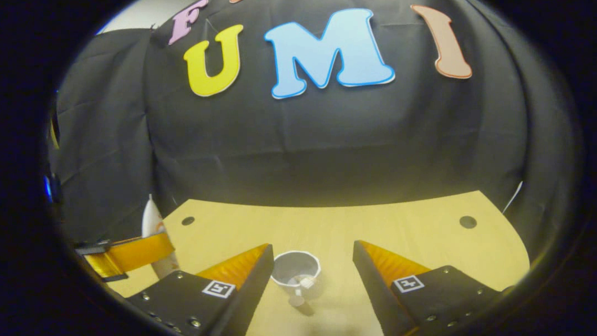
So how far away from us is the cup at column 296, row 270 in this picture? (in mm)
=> Around 273 mm.
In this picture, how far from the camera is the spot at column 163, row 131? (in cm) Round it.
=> It's roughly 68 cm from the lens.
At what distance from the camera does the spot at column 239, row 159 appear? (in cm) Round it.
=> 62 cm, roughly.
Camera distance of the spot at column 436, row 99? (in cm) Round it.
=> Estimated at 34 cm.
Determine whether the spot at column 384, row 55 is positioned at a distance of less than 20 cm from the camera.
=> No.
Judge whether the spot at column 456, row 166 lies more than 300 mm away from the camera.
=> Yes.
